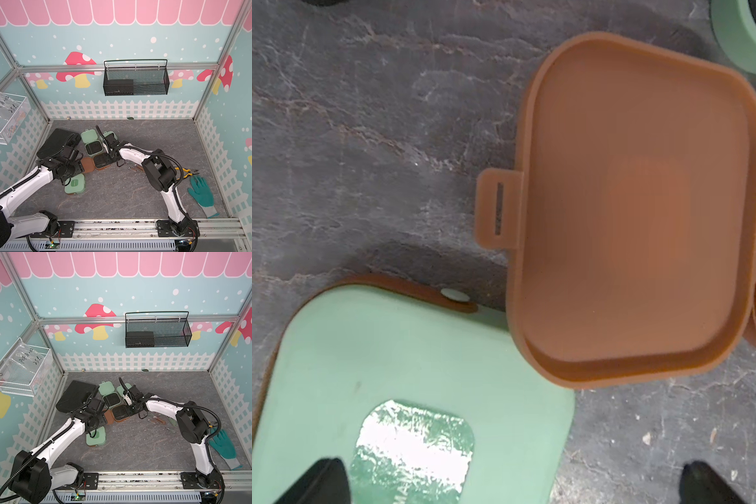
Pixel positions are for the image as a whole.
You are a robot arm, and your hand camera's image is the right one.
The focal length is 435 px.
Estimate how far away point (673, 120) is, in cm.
15.5
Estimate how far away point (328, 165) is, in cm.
16.9
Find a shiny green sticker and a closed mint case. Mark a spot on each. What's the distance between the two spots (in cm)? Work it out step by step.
Shiny green sticker: pixel (412, 462), depth ≈ 15.3 cm
Closed mint case: pixel (420, 356), depth ≈ 15.0 cm
Offset across the image ≈ 3.6 cm
Depth offset = 15.3 - 15.0 = 0.3 cm
Distance = sqrt(offset across the image^2 + depth offset^2) = sqrt(3.6^2 + 0.3^2) = 3.6 cm
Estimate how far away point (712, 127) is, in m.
0.159
